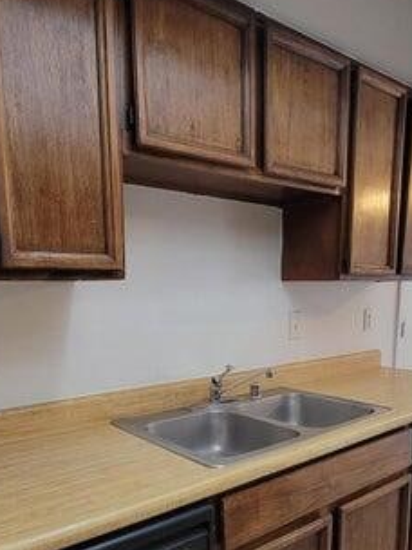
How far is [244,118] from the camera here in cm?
161

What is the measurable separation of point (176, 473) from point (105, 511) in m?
0.23

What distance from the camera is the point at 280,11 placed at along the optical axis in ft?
5.53

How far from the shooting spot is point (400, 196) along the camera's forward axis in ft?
7.32

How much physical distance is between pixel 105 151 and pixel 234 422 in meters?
0.99

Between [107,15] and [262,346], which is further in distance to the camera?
[262,346]

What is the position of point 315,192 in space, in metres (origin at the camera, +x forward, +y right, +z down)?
(1.91, 0.41, -0.28)

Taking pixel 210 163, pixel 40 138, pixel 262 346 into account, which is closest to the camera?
pixel 40 138

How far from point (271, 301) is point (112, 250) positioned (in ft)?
3.32

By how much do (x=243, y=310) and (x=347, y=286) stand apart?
2.40 ft

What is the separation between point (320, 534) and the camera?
4.25 ft

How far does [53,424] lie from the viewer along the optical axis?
56.9 inches

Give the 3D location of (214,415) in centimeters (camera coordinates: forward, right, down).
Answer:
(171, 3, 52)

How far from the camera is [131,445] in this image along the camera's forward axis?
1.29 metres

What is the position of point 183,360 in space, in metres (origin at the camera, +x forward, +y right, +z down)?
(1.81, -0.09, 0.34)

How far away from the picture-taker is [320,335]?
2.35m

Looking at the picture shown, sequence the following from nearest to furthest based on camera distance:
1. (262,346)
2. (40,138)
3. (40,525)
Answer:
(40,525) < (40,138) < (262,346)

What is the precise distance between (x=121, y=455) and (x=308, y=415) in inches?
36.9

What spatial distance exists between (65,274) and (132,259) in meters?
0.47

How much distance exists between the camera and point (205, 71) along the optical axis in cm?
153

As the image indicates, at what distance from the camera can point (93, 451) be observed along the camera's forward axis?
124cm

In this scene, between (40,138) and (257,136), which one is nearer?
(40,138)

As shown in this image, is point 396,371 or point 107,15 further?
point 396,371
